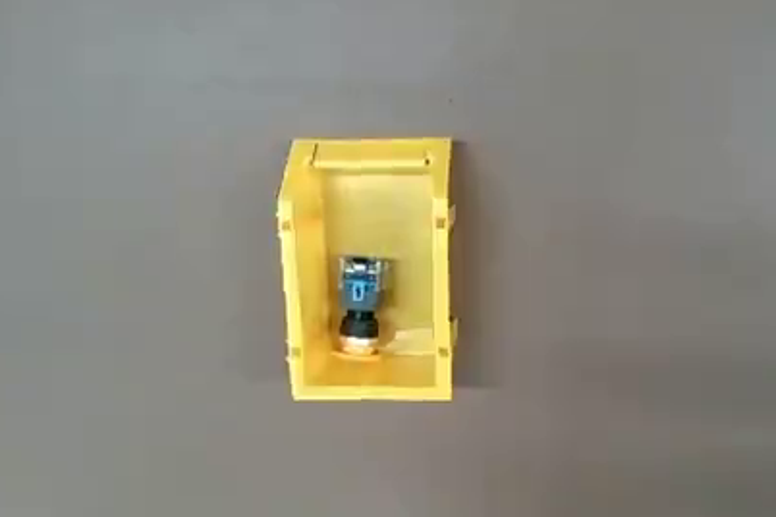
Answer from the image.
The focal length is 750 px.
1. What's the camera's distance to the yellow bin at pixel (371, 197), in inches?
22.0 inches
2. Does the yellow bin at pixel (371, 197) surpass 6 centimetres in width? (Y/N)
Y
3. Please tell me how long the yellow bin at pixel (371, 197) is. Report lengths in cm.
18.1 centimetres
